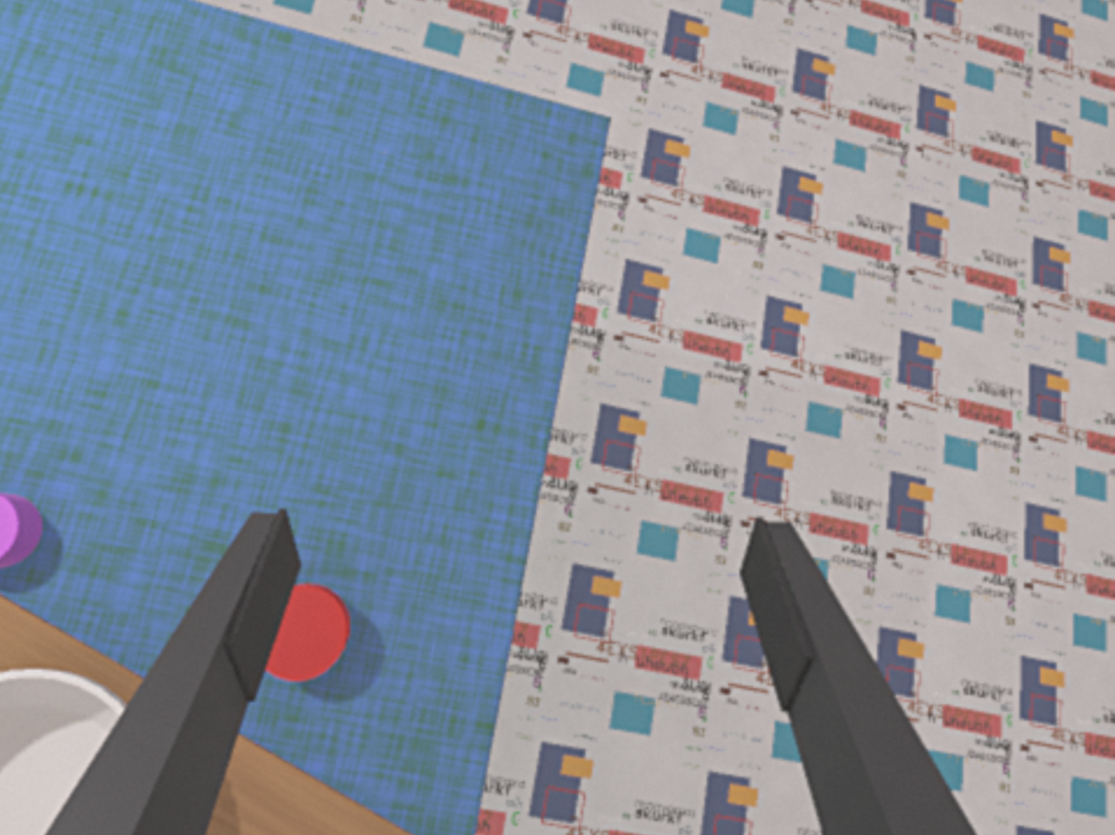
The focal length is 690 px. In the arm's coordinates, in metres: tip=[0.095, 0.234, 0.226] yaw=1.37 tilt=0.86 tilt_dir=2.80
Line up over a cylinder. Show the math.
Cylinder: at (309, 633)
Going straight down, the gripper lands at: (450, 546)
Gap right in the picture ≈ -0.065 m
Gap up in the picture ≈ -0.042 m
Picture right, in the arm's axes = (cos(yaw), sin(yaw)) = (cos(1.37), sin(1.37)) = (0.199, 0.980)
Picture up, in the arm's axes = (-sin(yaw), cos(yaw)) = (-0.980, 0.199)
Move = gap right × picture right + gap up × picture up = -0.065 × (0.199, 0.980) + (-0.042) × (-0.980, 0.199) = (0.028, -0.072) m
Goal = tip + move = (0.095, 0.234) + (0.028, -0.072) = (0.123, 0.162) m
Distance to move = √(0.028² + (-0.072)²) = 0.077 m
Already lined up (within 0.02 m)? 0.077 ≥ 0.02, so no
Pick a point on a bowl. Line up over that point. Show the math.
Bowl: at (8, 759)
Going straight down, the gripper lands at: (450, 546)
Gap right in the picture ≈ -0.192 m
Gap up in the picture ≈ -0.097 m
Picture right, in the arm's axes = (cos(yaw), sin(yaw)) = (cos(1.37), sin(1.37)) = (0.199, 0.980)
Picture up, in the arm's axes = (-sin(yaw), cos(yaw)) = (-0.980, 0.199)
Move = gap right × picture right + gap up × picture up = -0.192 × (0.199, 0.980) + (-0.097) × (-0.980, 0.199) = (0.057, -0.207) m
Goal = tip + move = (0.095, 0.234) + (0.057, -0.207) = (0.152, 0.027) m
Distance to move = √(0.057² + (-0.207)²) = 0.215 m
Already lined up (within 0.02 m)? 0.215 ≥ 0.02, so no
